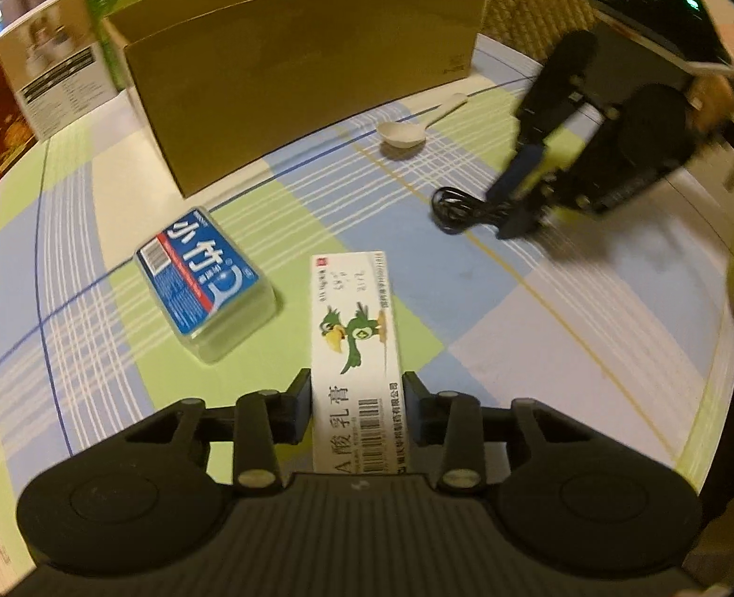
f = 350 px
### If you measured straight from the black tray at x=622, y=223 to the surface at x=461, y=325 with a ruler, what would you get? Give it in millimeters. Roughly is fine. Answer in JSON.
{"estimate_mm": null}

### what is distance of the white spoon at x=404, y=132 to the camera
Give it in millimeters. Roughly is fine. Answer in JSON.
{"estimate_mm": 258}

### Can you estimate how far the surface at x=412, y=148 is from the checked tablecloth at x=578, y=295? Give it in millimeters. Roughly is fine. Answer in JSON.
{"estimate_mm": 163}

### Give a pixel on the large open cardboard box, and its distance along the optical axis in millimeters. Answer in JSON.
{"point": [296, 88], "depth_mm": 207}

